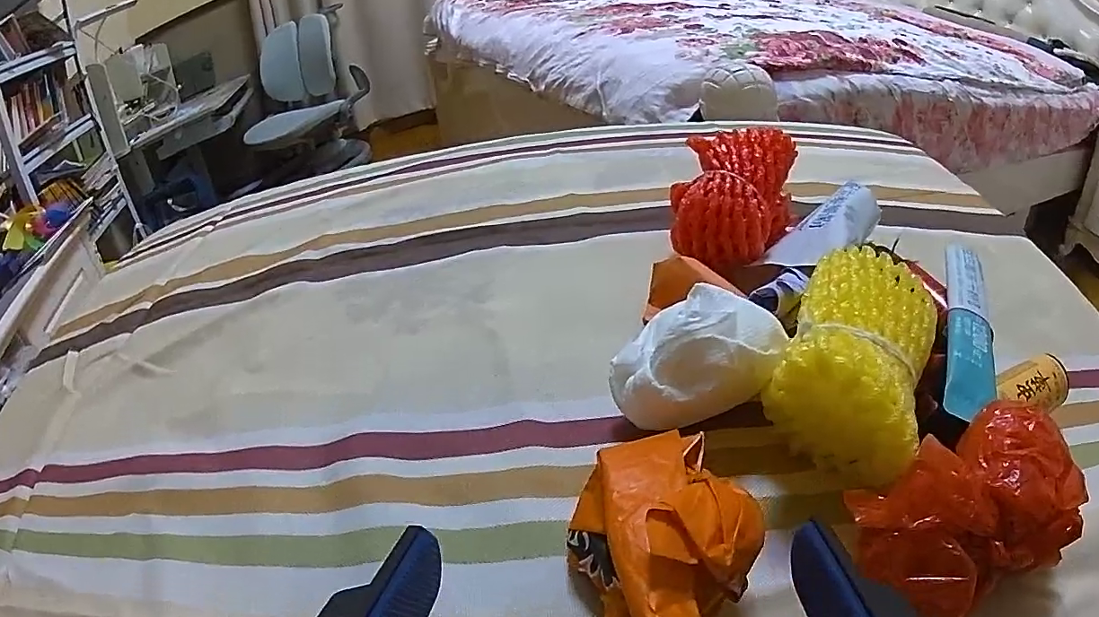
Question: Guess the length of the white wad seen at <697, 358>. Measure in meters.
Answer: 0.055 m

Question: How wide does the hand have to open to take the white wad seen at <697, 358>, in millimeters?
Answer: 36 mm

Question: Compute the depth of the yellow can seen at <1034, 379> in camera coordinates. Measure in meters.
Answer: 0.158 m

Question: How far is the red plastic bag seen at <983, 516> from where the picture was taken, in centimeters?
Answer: 11.0 cm

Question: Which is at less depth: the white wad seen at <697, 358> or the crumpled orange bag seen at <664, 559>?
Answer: the crumpled orange bag

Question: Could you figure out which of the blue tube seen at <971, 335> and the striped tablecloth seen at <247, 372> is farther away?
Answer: the striped tablecloth

